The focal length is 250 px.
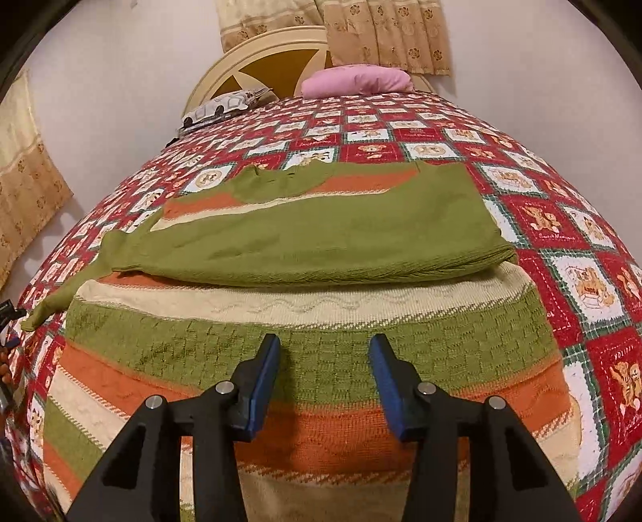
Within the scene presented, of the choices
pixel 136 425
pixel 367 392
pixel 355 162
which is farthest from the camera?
pixel 355 162

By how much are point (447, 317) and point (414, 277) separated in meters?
0.032

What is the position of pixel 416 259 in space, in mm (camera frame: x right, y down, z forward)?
(55, -10, 139)

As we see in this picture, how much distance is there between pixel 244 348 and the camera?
0.424 ft

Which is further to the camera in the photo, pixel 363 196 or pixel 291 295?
pixel 363 196

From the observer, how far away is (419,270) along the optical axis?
0.450 feet

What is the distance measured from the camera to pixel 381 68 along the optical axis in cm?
87.7

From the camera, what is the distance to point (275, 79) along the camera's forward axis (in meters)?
1.259

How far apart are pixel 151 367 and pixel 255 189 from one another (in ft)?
0.786

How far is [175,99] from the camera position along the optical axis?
132.1 cm

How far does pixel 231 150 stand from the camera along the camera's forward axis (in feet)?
1.657

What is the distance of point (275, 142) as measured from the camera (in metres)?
0.449

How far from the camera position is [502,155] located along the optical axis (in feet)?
0.968

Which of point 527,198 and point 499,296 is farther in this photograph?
point 527,198

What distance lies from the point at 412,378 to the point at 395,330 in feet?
0.153

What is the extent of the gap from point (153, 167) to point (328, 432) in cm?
111.4

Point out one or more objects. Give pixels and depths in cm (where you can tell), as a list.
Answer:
- striped sweater [312,329]: 13.3 cm
- cream headboard [261,60]
- pink pillow [357,80]: 88.0 cm
- patterned pillow [224,105]: 111.6 cm
- bed quilt [577,241]

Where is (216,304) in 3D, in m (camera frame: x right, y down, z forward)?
(-0.073, 0.020, 0.156)
